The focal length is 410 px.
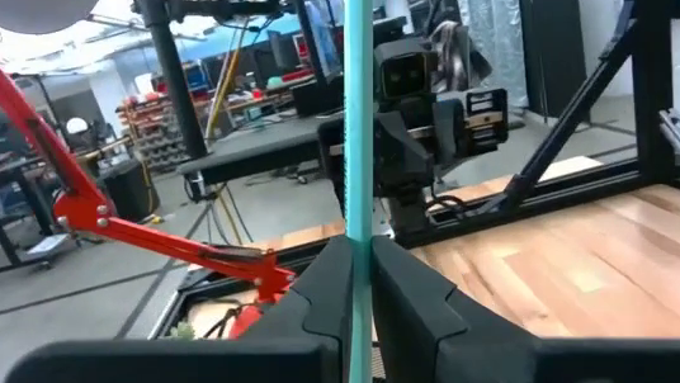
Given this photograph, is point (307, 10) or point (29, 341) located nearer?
point (307, 10)

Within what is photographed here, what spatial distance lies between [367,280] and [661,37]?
65.5 cm

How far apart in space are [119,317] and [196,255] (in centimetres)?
215.2

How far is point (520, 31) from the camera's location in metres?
3.515

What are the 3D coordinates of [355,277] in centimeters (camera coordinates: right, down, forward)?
(0.4, 2.0, 9.6)

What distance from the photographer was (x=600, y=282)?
453mm

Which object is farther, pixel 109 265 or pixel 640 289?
pixel 109 265

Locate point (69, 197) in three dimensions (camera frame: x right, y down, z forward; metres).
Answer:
(-0.280, 0.006, 0.410)

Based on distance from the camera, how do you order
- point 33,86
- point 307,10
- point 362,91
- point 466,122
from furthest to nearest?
point 33,86
point 307,10
point 466,122
point 362,91

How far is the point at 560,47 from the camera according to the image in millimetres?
3367

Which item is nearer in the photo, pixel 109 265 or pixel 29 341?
pixel 29 341

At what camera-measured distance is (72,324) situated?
2.292 m

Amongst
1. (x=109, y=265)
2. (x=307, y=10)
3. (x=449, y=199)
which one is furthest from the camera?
(x=109, y=265)

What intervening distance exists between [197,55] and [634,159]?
3872mm

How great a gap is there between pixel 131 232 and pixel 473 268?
0.418m

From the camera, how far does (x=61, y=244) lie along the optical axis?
3335 mm

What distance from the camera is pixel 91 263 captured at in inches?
124.03

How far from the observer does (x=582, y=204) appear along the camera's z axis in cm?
61.9

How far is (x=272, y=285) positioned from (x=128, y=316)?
2.113 metres

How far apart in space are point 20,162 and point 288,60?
7.577 feet

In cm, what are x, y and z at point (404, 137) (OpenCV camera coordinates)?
(5.6, -4.8, 36.8)

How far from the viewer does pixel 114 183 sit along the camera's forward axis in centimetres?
342.3

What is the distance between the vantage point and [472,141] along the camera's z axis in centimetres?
41.6
